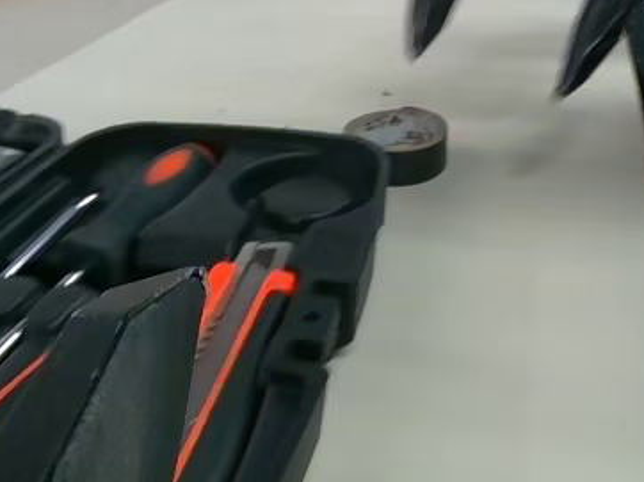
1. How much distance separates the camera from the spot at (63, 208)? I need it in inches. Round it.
11 in
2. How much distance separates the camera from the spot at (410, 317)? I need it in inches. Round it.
9 in
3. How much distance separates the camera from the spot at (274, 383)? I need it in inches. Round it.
7 in
